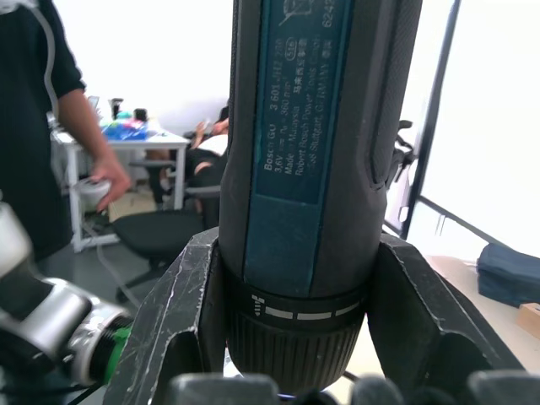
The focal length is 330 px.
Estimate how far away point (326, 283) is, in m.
0.070
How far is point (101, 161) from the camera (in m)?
0.709
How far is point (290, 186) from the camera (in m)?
0.063
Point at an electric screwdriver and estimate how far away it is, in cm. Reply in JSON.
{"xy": [319, 75], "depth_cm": 5.8}
